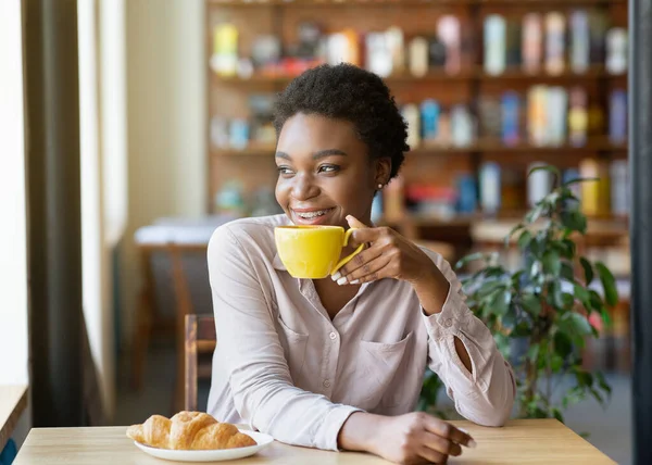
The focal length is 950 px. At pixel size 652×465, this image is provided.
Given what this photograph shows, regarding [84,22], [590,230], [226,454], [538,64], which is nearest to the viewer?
[226,454]

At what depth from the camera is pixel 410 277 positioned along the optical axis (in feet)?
4.79

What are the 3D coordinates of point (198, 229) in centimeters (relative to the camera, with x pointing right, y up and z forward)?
(-67, 1, 502)

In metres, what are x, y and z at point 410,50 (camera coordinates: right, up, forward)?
(0.54, 1.17, 6.12)

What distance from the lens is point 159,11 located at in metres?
6.18

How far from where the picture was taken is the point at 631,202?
1.91m

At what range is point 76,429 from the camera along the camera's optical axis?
4.68 feet

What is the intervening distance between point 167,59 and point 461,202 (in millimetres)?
2131

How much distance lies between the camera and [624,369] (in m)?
5.33

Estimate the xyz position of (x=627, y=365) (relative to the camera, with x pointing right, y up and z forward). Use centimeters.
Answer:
(171, -76, 539)

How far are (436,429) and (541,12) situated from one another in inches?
214

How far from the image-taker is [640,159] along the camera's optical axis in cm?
187

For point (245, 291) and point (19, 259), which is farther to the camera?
point (19, 259)

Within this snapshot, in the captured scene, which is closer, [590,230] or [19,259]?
[19,259]

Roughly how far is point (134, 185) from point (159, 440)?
510 centimetres

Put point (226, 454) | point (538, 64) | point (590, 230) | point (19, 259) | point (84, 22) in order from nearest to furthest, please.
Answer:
point (226, 454) < point (19, 259) < point (84, 22) < point (590, 230) < point (538, 64)

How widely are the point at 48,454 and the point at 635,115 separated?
127 cm

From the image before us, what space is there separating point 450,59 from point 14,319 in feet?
14.5

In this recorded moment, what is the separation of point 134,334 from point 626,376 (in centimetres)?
279

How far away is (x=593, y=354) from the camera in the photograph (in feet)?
18.2

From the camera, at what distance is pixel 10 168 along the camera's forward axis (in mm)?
2150

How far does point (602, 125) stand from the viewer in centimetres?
625

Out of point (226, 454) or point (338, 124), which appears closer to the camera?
point (226, 454)
